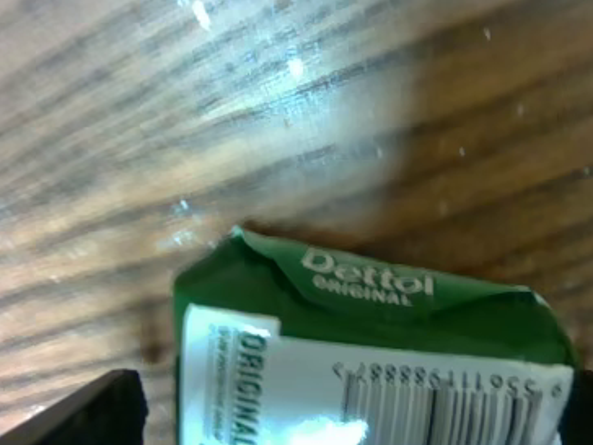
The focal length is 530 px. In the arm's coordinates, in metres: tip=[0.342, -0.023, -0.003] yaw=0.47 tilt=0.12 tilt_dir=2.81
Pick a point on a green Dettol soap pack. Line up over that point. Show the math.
Green Dettol soap pack: at (373, 383)
Spot straight below the gripper: (342, 403)
Error right in the image: about 0.006 m
Error up in the image: about 0.017 m
Image right, in the arm's axes = (cos(yaw), sin(yaw)) = (cos(0.47), sin(0.47)) = (0.892, 0.453)
Image up, in the arm's axes = (-sin(yaw), cos(yaw)) = (-0.453, 0.892)
Move = error right * image right + error up * image up = 0.006 * (0.892, 0.453) + 0.017 * (-0.453, 0.892) = (-0.002, 0.018) m
Goal = tip + move = (0.342, -0.023) + (-0.002, 0.018) = (0.340, -0.005) m
Length of the move = sqrt((-0.002)^2 + 0.018^2) = 0.018 m
Already lined up (within 0.02 m)? 0.018 < 0.02, so yes
